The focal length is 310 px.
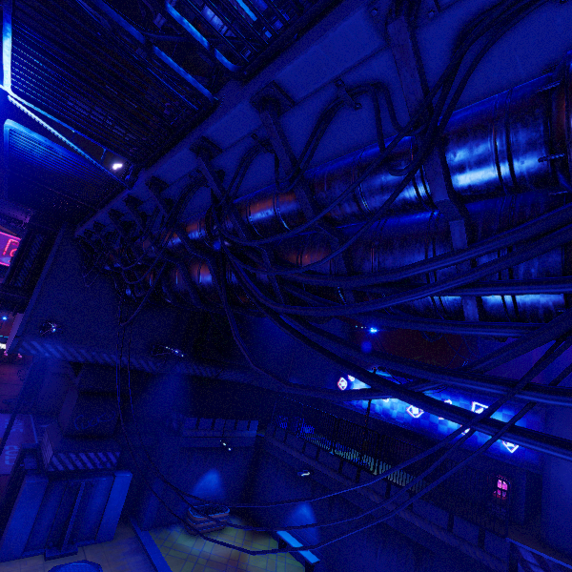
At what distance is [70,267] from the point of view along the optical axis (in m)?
12.3

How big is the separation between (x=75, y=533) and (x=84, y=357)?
721 centimetres

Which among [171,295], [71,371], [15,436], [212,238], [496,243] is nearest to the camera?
[496,243]

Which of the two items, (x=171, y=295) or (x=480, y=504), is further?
(x=480, y=504)

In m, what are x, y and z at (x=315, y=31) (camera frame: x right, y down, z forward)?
(0.26, -2.30, 2.79)

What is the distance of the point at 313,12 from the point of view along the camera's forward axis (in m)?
2.76

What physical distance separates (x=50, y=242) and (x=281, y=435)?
607 inches

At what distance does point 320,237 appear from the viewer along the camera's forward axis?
496 cm

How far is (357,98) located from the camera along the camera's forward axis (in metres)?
3.26

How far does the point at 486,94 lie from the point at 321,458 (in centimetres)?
1690

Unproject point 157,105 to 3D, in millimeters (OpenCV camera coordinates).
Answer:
(-32869, -46239, 78060)

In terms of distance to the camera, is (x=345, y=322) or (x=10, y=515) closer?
(x=10, y=515)

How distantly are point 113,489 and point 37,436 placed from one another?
14043mm

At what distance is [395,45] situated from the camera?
2.30 m

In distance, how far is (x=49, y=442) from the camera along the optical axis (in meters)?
13.3

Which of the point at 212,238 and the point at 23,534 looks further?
the point at 23,534

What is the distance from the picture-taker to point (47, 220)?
12.3m

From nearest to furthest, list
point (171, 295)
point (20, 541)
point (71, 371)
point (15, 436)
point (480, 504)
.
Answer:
point (171, 295), point (20, 541), point (71, 371), point (480, 504), point (15, 436)

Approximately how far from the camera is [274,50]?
3173 millimetres

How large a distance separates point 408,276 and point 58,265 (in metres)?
13.5

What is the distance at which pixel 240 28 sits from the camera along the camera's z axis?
4.97m

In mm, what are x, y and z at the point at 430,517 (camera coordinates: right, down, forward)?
(5613, 8997, 11872)

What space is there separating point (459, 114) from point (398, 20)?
3.16 ft
